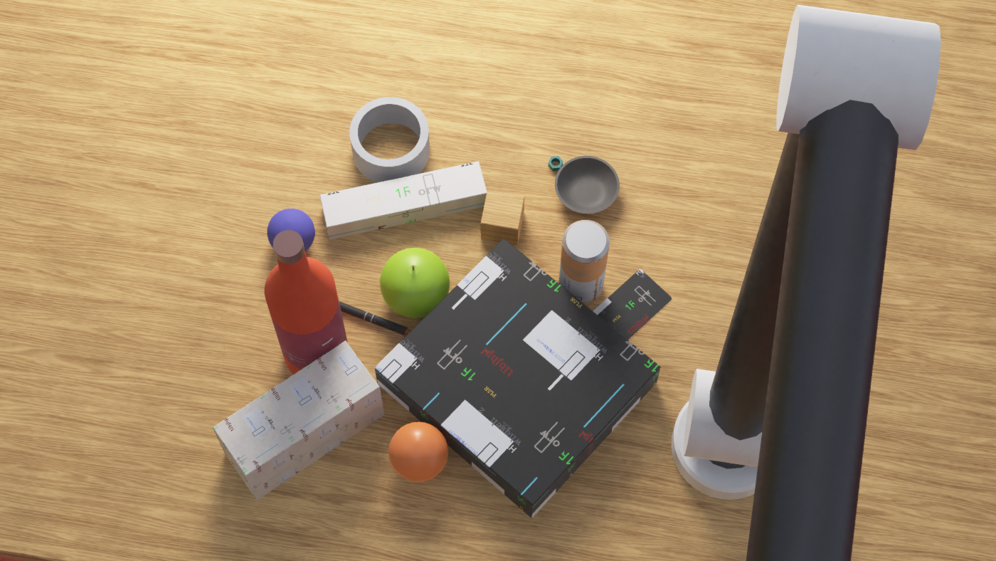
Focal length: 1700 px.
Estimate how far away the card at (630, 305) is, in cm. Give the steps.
Real size ≈ 7.6 cm
Edge pixels: (610, 325), (656, 283)
Apparent size = sqrt((656 - 610)^2 + (325 - 283)^2) = 62 px
Distance from the camera = focal length * real size / apparent size = 1700 * 7.6 / 62 = 208.4 cm
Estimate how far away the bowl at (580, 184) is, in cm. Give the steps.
Real size ≈ 7.8 cm
Edge pixels: (555, 184), (619, 184)
Apparent size = 619 - 555 = 64 px
Distance from the camera = focal length * real size / apparent size = 1700 * 7.8 / 64 = 207.2 cm
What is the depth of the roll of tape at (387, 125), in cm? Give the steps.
Real size ≈ 10.2 cm
Edge pixels: (381, 97), (398, 177)
Apparent size = sqrt((398 - 381)^2 + (177 - 97)^2) = 82 px
Distance from the camera = focal length * real size / apparent size = 1700 * 10.2 / 82 = 211.5 cm
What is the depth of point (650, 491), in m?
1.916
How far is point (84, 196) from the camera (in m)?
2.063
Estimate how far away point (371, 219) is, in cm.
201.7
